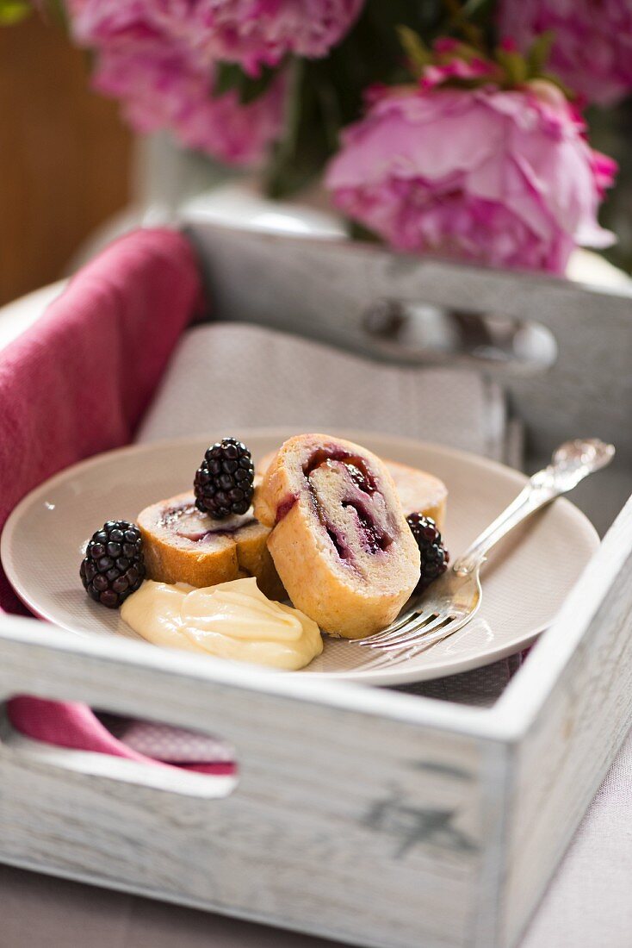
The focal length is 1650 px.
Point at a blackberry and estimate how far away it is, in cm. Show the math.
Pixel: (114, 563)
Endpoints: (103, 605), (123, 520)
Size in pixels = √((123 − 103)² + (605 − 520)²) = 87 px
Real size ≈ 3.0 cm
Distance from the camera = focal length × real size / size in pixels = 1650 × 3.0 / 87 = 56.9 cm
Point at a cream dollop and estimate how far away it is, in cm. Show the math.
Pixel: (225, 622)
Endpoints: (122, 605), (321, 641)
Size in pixels = √((321 − 122)² + (641 − 605)²) = 202 px
Real size ≈ 6.8 cm
Distance from the camera = focal length × real size / size in pixels = 1650 × 6.8 / 202 = 55.5 cm
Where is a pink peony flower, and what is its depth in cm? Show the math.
Pixel: (474, 174)
Endpoints: (335, 158), (602, 191)
Size in pixels = √((602 − 335)² + (191 − 158)²) = 269 px
Real size ≈ 11.6 cm
Distance from the camera = focal length × real size / size in pixels = 1650 × 11.6 / 269 = 71.2 cm
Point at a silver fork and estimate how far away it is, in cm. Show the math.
Pixel: (465, 569)
Endpoints: (392, 652), (596, 438)
Size in pixels = √((596 − 392)² + (652 − 438)²) = 296 px
Real size ≈ 10.9 cm
Distance from the camera = focal length × real size / size in pixels = 1650 × 10.9 / 296 = 60.8 cm
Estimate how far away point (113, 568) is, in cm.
57.7
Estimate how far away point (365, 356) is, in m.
0.809
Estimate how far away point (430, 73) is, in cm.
70.1
